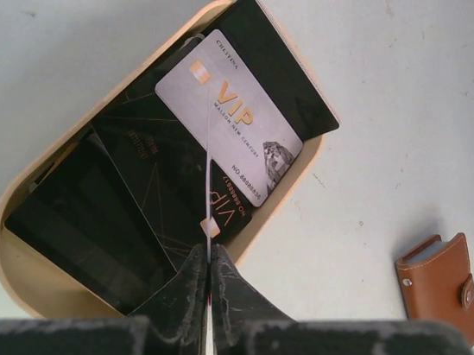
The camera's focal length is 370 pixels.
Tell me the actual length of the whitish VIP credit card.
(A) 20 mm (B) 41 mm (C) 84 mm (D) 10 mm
C

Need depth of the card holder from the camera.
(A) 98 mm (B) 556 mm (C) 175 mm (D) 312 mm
D

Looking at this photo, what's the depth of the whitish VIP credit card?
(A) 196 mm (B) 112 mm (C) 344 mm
A

